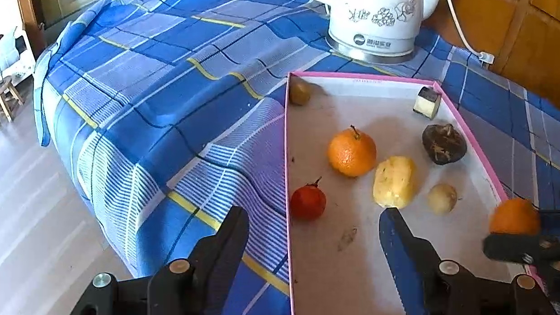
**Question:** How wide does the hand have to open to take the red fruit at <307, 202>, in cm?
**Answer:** 2.7

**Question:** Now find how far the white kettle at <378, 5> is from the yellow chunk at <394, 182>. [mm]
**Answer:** 265

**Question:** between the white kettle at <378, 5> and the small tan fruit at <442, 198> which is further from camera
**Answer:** white kettle

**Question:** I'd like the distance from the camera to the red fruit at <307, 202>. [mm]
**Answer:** 195

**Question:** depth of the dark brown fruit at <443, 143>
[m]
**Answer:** 0.252

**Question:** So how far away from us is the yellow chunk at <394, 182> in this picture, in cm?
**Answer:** 21.0

